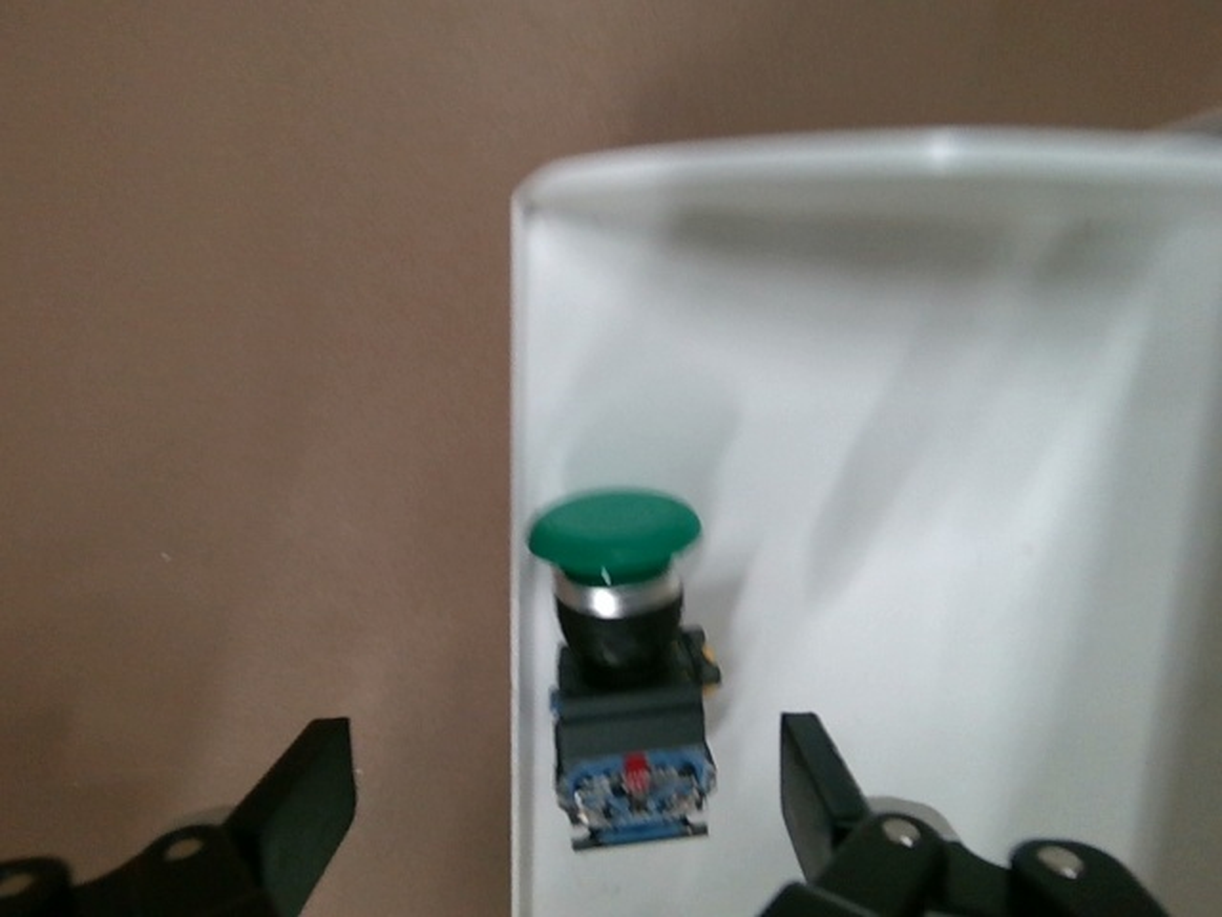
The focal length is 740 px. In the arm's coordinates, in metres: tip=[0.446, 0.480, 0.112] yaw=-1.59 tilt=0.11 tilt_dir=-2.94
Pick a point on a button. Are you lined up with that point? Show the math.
Button: pixel (615, 652)
Going straight down, the gripper lands at: (572, 629)
Gap right in the picture ~ 0.012 m
Gap up in the picture ~ -0.006 m
Picture right, in the arm's axes = (cos(yaw), sin(yaw)) = (cos(-1.59), sin(-1.59)) = (-0.019, -1.000)
Picture up, in the arm's axes = (-sin(yaw), cos(yaw)) = (1.000, -0.019)
Move = gap right * picture right + gap up * picture up = 0.012 * (-0.019, -1.000) + (-0.006) * (1.000, -0.019) = (-0.006, -0.012) m
New position = tip + move = (0.446, 0.480) + (-0.006, -0.012) = (0.440, 0.468) m
Distance to move = sqrt((-0.006)**2 + (-0.012)**2) = 0.013 m
Lined up (within 0.02 m)? 0.013 < 0.02, so yes
